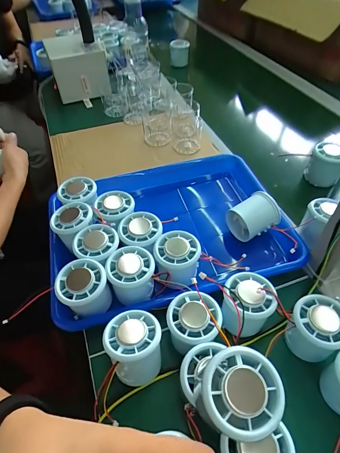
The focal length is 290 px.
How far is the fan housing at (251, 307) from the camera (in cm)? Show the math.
Endpoints: (248, 272), (248, 337)
True size ≈ 7.5 cm
Size in pixels = 337 − 272 = 65 px
Distance = focal length × true size ÷ size in pixels = 290 × 7.5 ÷ 65 = 33.5 cm
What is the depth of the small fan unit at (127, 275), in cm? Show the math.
Endpoints: (129, 246), (129, 305)
True size ≈ 7.1 cm
Size in pixels = 305 − 246 = 59 px
Distance = focal length × true size ÷ size in pixels = 290 × 7.1 ÷ 59 = 34.9 cm
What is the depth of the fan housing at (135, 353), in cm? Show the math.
Endpoints: (132, 310), (132, 386)
True size ≈ 8.0 cm
Size in pixels = 386 − 310 = 76 px
Distance = focal length × true size ÷ size in pixels = 290 × 8.0 ÷ 76 = 30.5 cm
